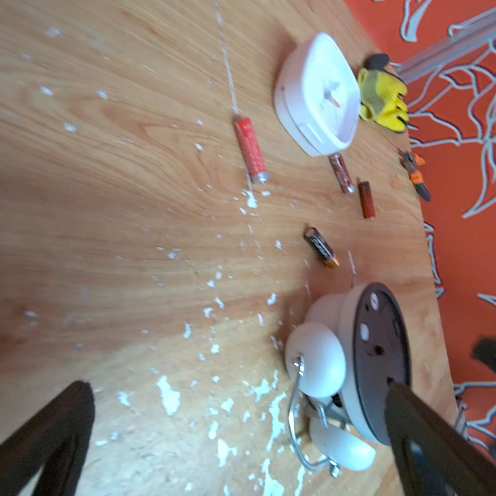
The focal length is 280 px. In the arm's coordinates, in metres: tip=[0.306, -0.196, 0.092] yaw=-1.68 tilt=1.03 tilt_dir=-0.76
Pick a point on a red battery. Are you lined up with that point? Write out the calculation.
Red battery: pixel (246, 133)
Going straight down, the gripper lands at: (145, 372)
Gap right in the image: about 0.060 m
Gap up in the image: about 0.158 m
Image right, in the arm's axes = (cos(yaw), sin(yaw)) = (cos(-1.68), sin(-1.68)) = (-0.109, -0.994)
Image up, in the arm's axes = (-sin(yaw), cos(yaw)) = (0.994, -0.109)
Move = gap right * image right + gap up * image up = 0.060 * (-0.109, -0.994) + 0.158 * (0.994, -0.109) = (0.151, -0.077) m
Target = tip + move = (0.306, -0.196) + (0.151, -0.077) = (0.457, -0.273) m
Length of the move = sqrt(0.151^2 + (-0.077)^2) = 0.169 m
Lined up (within 0.02 m)? 0.169 >= 0.02, so no
